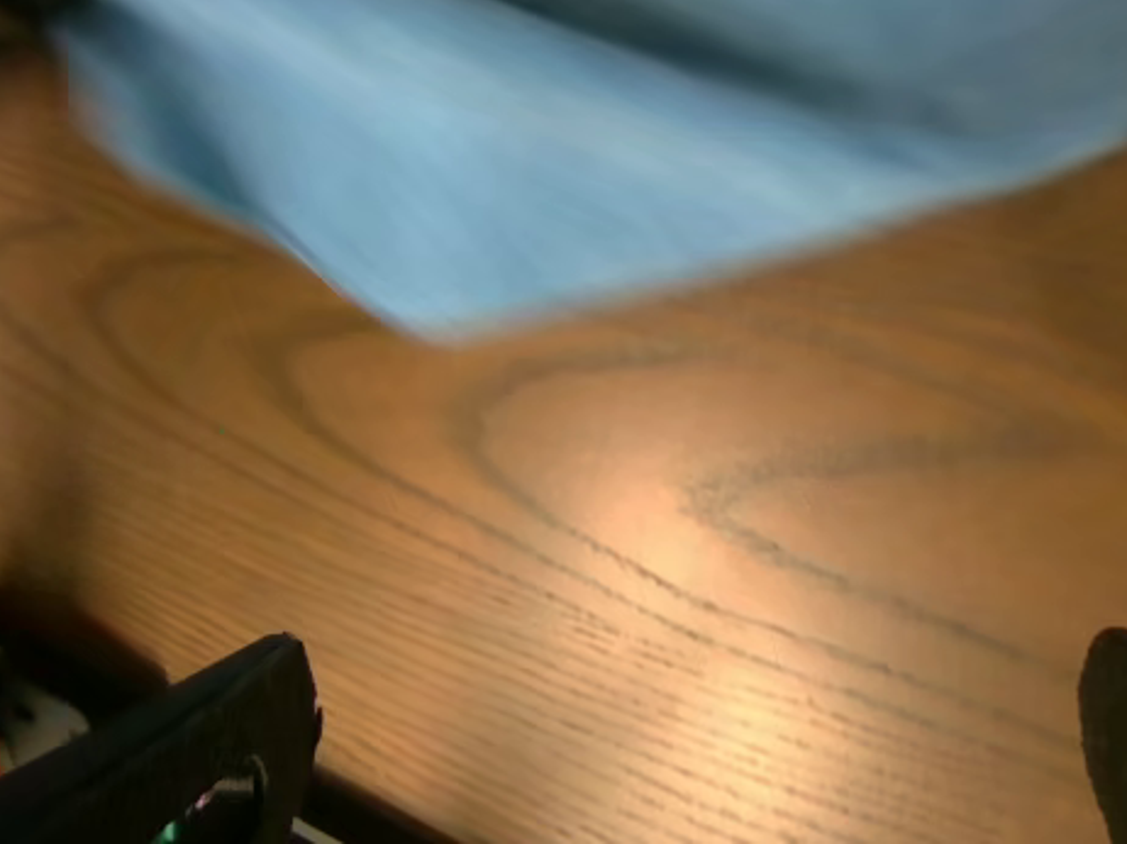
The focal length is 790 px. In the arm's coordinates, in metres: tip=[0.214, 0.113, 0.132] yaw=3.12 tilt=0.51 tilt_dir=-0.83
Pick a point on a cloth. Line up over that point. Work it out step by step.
Cloth: pixel (528, 140)
Spot straight below the gripper: (868, 491)
Offset right in the image: about -0.109 m
Offset up in the image: about 0.108 m
Image right, in the arm's axes = (cos(yaw), sin(yaw)) = (cos(3.12), sin(3.12)) = (-1.000, 0.022)
Image up, in the arm's axes = (-sin(yaw), cos(yaw)) = (-0.022, -1.000)
Move = offset right * image right + offset up * image up = -0.109 * (-1.000, 0.022) + 0.108 * (-0.022, -1.000) = (0.107, -0.110) m
New position = tip + move = (0.214, 0.113) + (0.107, -0.110) = (0.321, 0.003) m
Length of the move = sqrt(0.107^2 + (-0.110)^2) = 0.153 m
Lined up already (within 0.02 m)? 0.153 >= 0.02, so no
